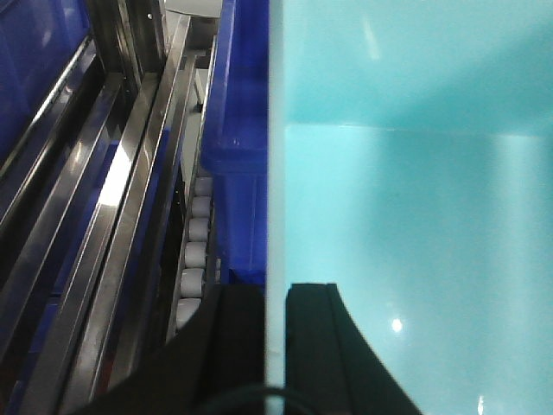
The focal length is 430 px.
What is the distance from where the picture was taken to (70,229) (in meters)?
0.498

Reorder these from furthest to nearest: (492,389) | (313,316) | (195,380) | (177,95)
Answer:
1. (177,95)
2. (492,389)
3. (313,316)
4. (195,380)

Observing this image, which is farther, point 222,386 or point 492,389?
point 492,389

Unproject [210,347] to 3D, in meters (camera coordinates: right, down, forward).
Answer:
(-0.010, 0.032, 0.085)

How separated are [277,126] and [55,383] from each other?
1.149 ft

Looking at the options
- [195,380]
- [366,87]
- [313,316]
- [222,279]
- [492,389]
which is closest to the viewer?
[195,380]

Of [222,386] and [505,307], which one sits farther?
[505,307]

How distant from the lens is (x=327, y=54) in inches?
9.60

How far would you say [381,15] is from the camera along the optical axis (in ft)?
0.718

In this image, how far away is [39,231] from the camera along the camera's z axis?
468 mm

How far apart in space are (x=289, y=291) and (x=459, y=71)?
203 mm

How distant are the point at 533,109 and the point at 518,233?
8.1 cm

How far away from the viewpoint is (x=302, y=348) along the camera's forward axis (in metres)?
0.083

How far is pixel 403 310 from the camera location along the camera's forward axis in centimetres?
21.8

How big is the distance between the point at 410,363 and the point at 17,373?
33.0cm

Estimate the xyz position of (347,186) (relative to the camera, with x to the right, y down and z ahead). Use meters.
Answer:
(0.046, -0.001, 0.232)

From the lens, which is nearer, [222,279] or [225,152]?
[225,152]

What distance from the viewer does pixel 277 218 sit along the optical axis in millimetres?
124

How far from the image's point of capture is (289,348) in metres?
0.085

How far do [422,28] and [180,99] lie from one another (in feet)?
1.860

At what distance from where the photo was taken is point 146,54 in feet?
2.445

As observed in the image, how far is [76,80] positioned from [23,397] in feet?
1.629

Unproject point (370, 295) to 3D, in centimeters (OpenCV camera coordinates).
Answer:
(5.5, 5.5, 21.9)
